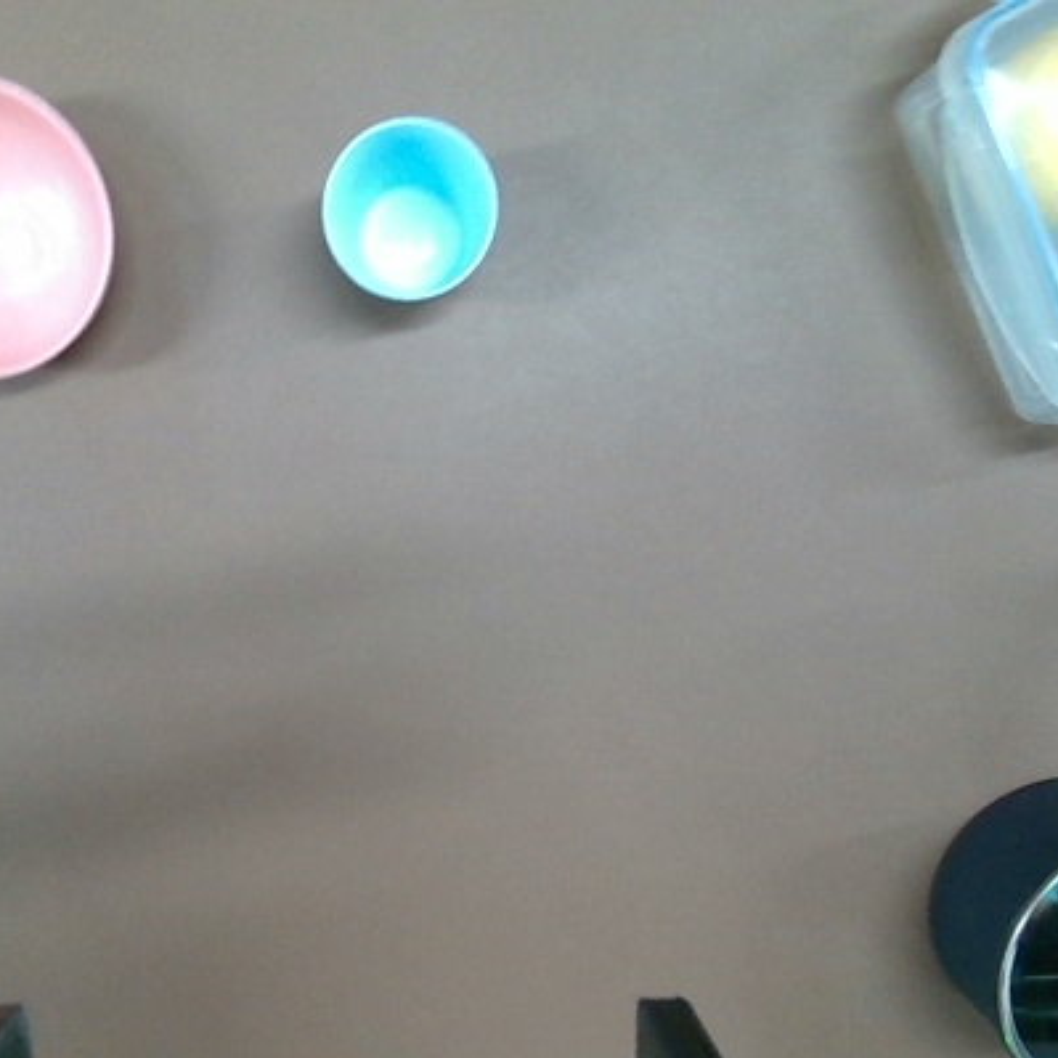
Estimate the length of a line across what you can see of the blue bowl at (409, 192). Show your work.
Physical size ≈ 8.4 cm
Edges: (322, 209), (497, 209)
Apparent size = 497 − 322 = 175 px
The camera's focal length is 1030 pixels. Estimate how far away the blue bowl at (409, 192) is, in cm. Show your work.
Depth = focal length × physical size ÷ apparent size = 1030 × 8.4 ÷ 175 = 49.4 cm
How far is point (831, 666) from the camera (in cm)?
57.5
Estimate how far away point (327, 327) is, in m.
0.542
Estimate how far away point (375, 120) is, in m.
0.520
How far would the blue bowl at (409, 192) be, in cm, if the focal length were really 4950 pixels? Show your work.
Depth = focal length × physical size ÷ apparent size = 4950 × 8.4 ÷ 175 = 237.6 cm
